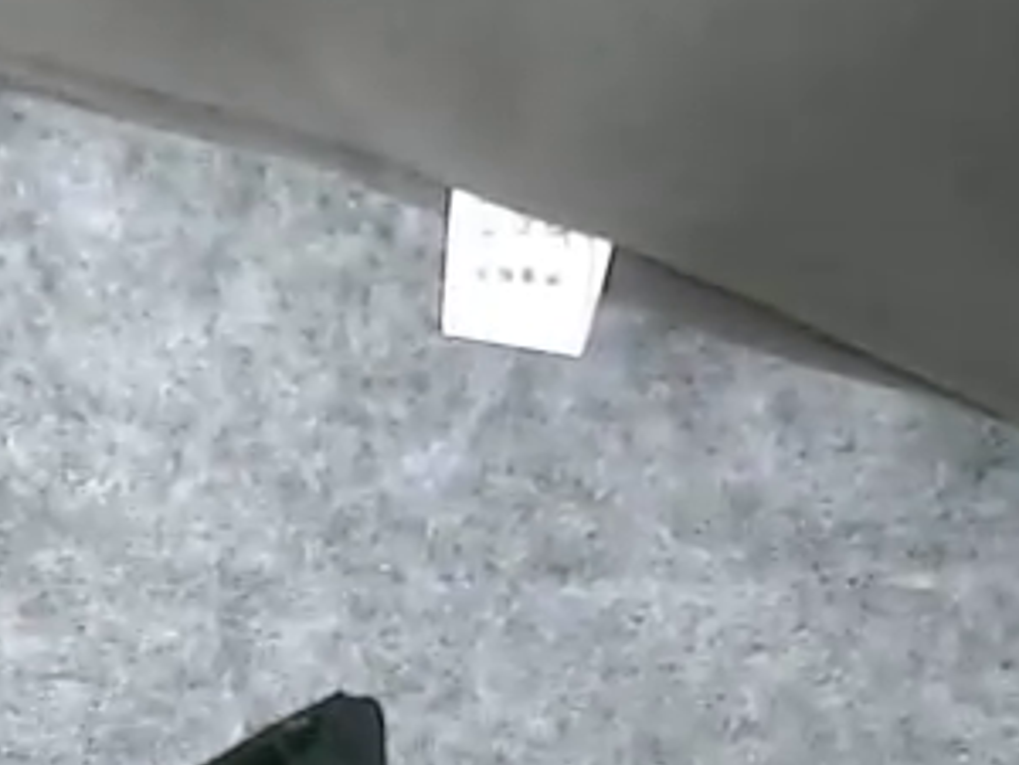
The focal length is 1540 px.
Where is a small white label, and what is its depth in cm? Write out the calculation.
Pixel: (524, 270)
Endpoints: (443, 263), (601, 288)
Span in pixels = √((601 − 443)² + (288 − 263)²) = 160 px
Actual span ≈ 1.6 cm
Depth = focal length × actual span ÷ span in pixels = 1540 × 1.6 ÷ 160 = 15.4 cm
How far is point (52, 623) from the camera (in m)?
0.188
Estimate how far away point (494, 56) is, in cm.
14.8
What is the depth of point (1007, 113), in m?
0.148
